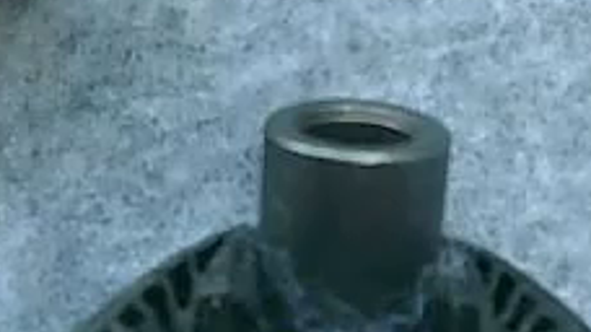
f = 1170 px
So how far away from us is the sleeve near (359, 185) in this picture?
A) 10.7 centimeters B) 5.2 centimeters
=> A)
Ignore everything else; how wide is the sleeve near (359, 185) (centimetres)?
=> 1.8 centimeters
